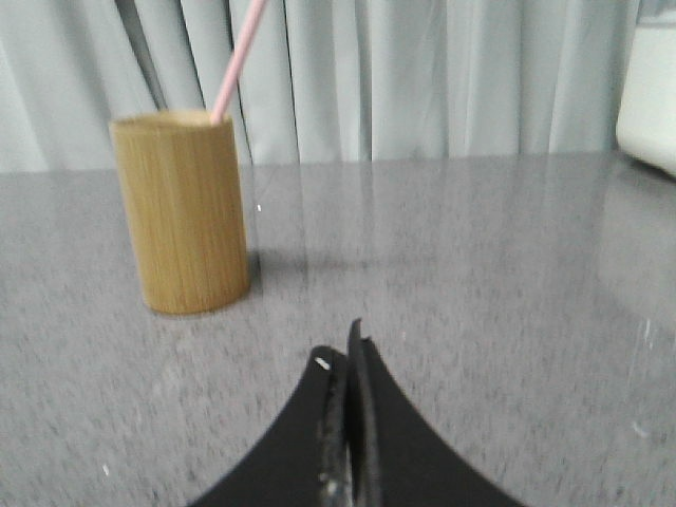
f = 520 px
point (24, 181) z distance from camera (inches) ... 30
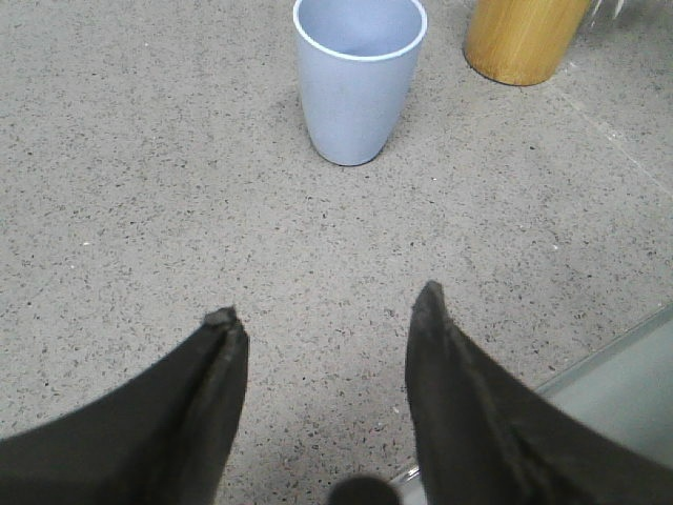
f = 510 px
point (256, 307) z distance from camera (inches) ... 12
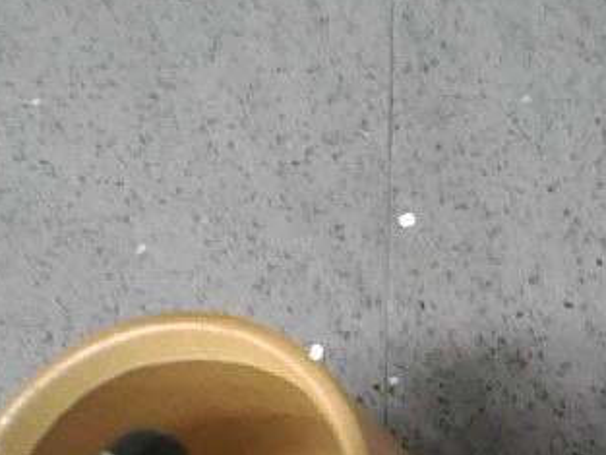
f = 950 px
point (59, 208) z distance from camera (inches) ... 15
